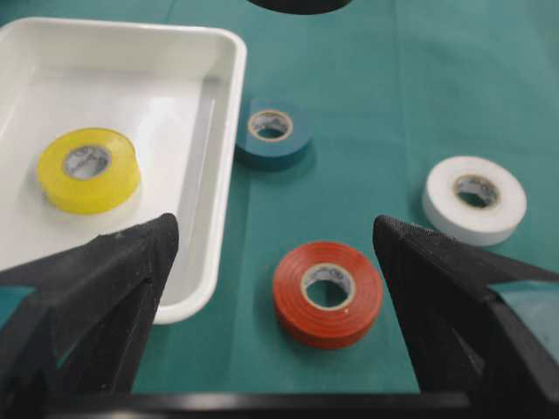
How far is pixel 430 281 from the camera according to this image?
11.9 cm

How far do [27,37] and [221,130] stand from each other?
0.686ft

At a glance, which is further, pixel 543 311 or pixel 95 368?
pixel 95 368

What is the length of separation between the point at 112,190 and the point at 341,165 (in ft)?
0.610

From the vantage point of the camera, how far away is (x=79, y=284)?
105 millimetres

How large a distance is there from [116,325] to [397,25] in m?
0.536

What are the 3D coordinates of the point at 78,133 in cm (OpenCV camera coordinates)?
(-15.5, -5.8, 44.6)

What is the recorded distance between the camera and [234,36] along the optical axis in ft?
1.631

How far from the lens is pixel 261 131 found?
48.0 centimetres

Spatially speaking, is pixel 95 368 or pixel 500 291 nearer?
pixel 500 291

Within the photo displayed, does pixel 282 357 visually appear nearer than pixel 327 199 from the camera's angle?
Yes

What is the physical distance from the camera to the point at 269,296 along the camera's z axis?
389 mm

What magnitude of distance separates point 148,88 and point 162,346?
0.835ft

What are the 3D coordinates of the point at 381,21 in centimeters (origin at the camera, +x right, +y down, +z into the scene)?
(11.8, -19.8, 59.7)

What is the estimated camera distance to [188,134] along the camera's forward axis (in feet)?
1.579

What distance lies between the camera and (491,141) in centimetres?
49.1

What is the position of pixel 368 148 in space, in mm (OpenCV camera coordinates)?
(83, -49, 480)

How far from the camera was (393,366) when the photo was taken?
362mm

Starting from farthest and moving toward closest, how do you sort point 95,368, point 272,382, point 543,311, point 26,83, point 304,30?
point 304,30 > point 26,83 > point 272,382 > point 95,368 > point 543,311

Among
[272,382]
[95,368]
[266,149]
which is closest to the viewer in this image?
[95,368]

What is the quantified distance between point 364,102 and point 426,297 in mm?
413

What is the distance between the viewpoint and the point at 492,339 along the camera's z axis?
0.296 ft

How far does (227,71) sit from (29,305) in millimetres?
429
